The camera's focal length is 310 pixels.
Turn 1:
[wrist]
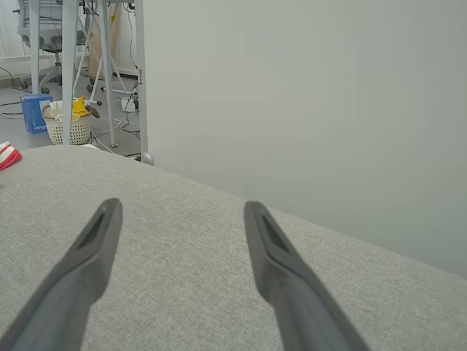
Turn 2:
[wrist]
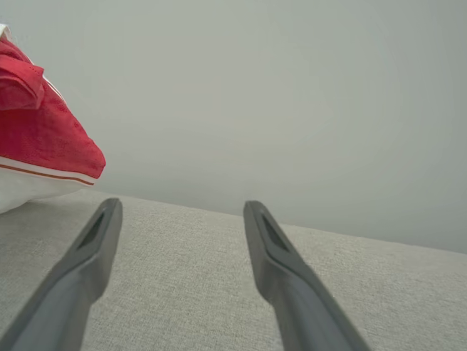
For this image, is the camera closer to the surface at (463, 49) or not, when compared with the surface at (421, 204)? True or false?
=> True.
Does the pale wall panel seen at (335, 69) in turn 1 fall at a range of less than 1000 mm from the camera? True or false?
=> True.
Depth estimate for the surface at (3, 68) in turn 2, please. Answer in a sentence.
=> The camera sees the surface at (3, 68) in turn 2 at a depth of 206 mm.
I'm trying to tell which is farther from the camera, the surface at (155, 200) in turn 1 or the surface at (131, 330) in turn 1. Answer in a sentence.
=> Comparing how far the surface at (155, 200) in turn 1 and the surface at (131, 330) in turn 1 are from the camera, the farther is the surface at (155, 200) in turn 1.
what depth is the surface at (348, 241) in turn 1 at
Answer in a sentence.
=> The depth of the surface at (348, 241) in turn 1 is 346 mm.
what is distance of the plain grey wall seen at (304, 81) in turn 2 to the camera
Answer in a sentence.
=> Along the camera's viewing axis, the plain grey wall seen at (304, 81) in turn 2 is 527 mm out.
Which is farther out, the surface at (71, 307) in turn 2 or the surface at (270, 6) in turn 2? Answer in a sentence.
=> Of the surface at (71, 307) in turn 2 and the surface at (270, 6) in turn 2, the one farther from the camera is the surface at (270, 6) in turn 2.
